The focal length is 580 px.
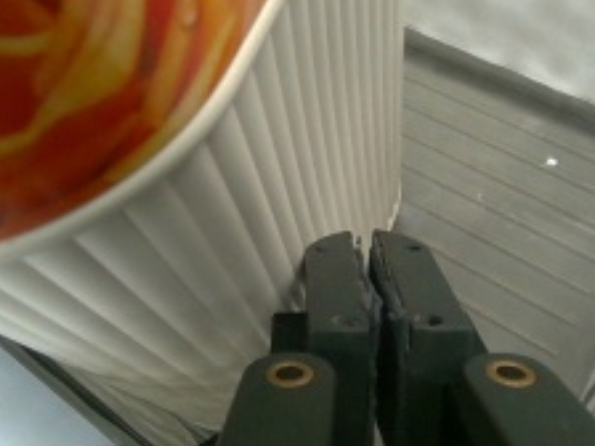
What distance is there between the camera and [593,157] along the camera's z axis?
0.569 feet

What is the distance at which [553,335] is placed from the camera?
5.97 inches

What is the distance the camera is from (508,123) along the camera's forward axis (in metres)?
0.183

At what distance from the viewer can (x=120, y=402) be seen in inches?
6.29

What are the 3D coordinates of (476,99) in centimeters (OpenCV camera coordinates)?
(5.9, -4.0, 18.9)

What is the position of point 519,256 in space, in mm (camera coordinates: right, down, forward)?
(63, 10, 163)

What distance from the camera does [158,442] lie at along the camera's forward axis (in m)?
0.151

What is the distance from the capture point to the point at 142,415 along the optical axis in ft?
0.516

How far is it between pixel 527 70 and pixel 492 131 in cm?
2.4

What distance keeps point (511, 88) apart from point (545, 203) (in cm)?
4.3

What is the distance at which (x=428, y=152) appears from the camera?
7.20 inches

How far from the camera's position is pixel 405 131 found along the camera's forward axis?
0.615ft

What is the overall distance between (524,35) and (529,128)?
2.8cm

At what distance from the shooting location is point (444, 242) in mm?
168

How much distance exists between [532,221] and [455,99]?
1.93 inches

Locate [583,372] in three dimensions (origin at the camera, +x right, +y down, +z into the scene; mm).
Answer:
(74, 39, 146)
